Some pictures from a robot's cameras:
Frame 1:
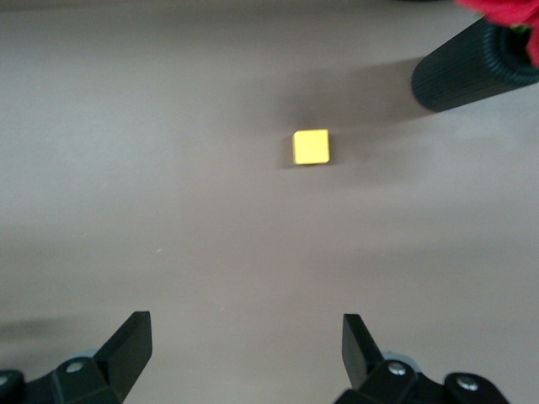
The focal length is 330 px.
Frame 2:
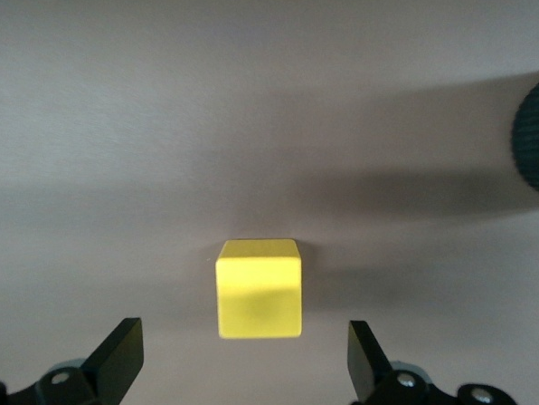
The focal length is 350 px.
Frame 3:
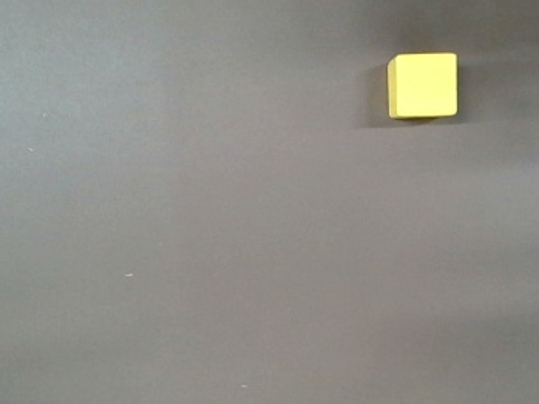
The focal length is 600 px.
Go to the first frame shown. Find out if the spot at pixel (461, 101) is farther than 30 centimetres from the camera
Yes.
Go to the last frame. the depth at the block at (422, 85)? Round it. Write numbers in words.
Forty-eight centimetres.
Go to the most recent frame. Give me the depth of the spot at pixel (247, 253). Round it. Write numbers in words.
Fifty-six centimetres.
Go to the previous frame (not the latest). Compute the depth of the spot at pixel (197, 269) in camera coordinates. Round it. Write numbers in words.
Twenty-five centimetres.
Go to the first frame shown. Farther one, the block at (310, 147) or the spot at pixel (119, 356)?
The block at (310, 147).
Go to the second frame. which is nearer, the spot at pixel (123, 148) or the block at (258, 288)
The block at (258, 288).
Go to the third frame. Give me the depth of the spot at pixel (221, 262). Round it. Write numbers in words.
Fifty-six centimetres.
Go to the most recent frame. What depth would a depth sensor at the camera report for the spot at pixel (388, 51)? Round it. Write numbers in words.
Fifty-three centimetres.
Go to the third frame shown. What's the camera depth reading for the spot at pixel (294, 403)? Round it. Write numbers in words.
Fifty-seven centimetres.
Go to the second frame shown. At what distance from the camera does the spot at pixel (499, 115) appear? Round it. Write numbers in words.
Twenty-four centimetres.
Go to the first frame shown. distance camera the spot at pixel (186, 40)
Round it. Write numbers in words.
Fifty-three centimetres.
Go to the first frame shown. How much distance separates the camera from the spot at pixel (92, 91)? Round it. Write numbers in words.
Fifty-four centimetres.
